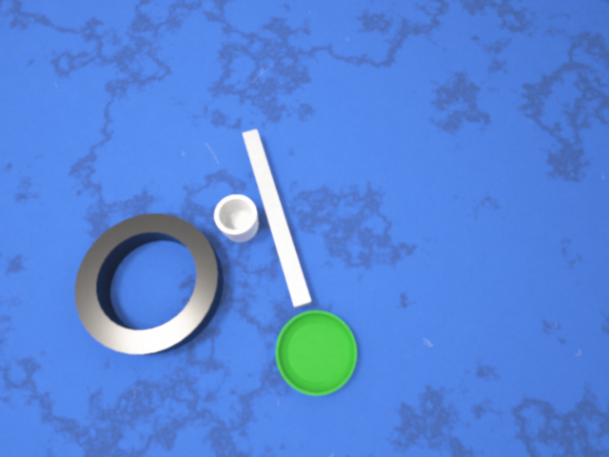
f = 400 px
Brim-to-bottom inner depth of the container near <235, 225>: 2.4 centimeters
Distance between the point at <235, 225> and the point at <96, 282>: 11.4 centimeters
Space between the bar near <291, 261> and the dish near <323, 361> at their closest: 0.6 centimeters
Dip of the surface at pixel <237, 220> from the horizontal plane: 0°
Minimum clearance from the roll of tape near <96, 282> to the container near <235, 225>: 1.3 centimeters
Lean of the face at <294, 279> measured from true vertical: 90°
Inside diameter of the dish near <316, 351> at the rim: 5.7 centimeters
